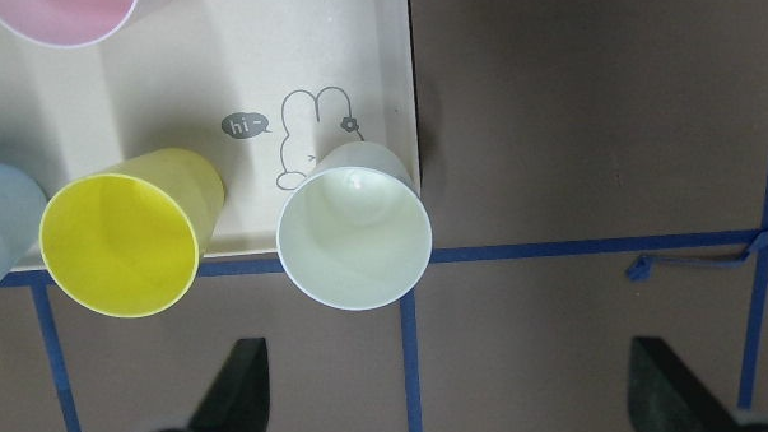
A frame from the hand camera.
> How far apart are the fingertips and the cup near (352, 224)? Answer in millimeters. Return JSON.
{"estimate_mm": 222}
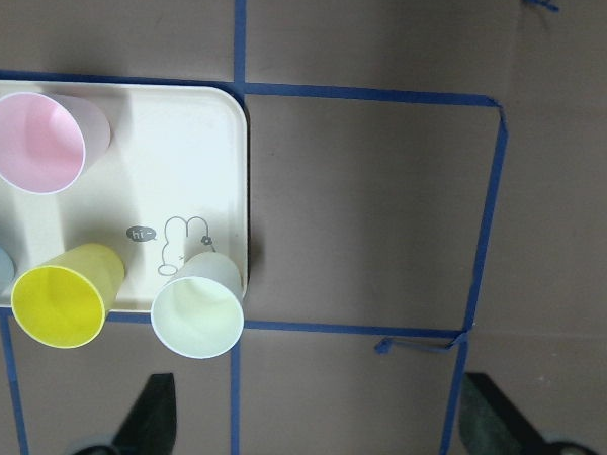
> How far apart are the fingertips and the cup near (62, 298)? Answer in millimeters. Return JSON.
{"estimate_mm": 351}
